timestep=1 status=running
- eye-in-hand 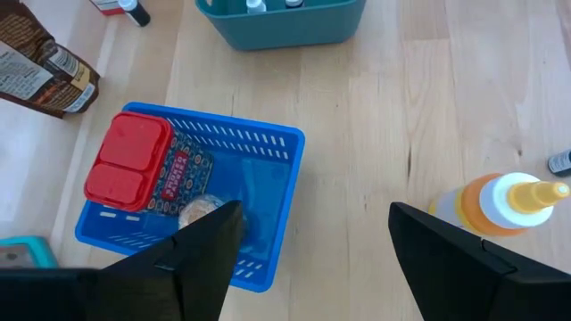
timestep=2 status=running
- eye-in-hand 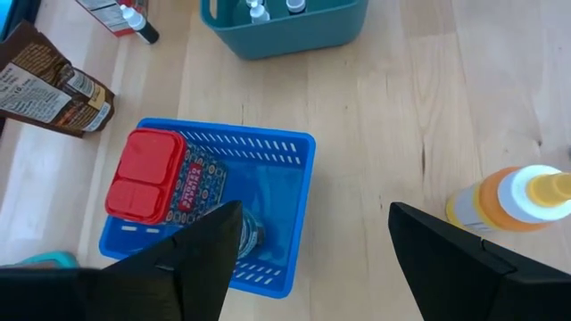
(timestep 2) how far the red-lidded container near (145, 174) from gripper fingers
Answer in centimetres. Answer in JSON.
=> {"estimate_cm": 13.8}
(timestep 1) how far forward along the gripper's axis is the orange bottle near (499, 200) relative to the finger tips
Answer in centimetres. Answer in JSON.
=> {"estimate_cm": 3.1}
